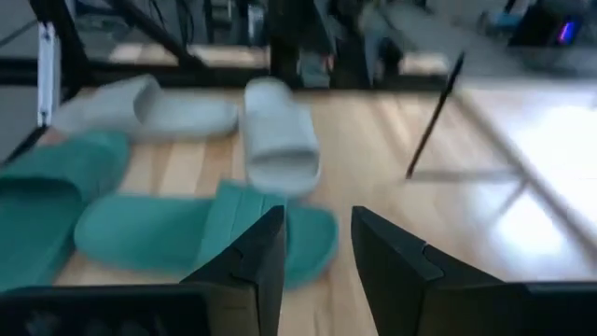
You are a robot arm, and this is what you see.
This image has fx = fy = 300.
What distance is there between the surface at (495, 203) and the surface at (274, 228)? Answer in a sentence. Measured in 3D, the distance from the surface at (495, 203) to the surface at (274, 228) is 0.427 m.
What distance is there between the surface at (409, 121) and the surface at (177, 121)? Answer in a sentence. Measured in 3D, the distance from the surface at (409, 121) to the surface at (177, 121) is 0.384 m.
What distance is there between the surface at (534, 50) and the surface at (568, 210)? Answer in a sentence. Measured in 3D, the distance from the surface at (534, 50) to the surface at (568, 210) is 3.193 m.
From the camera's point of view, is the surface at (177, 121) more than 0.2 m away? Yes
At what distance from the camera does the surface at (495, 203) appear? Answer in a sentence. In camera coordinates, the surface at (495, 203) has a depth of 0.408 m.
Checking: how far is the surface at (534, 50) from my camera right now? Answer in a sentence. The camera sees the surface at (534, 50) at a depth of 2.777 m.
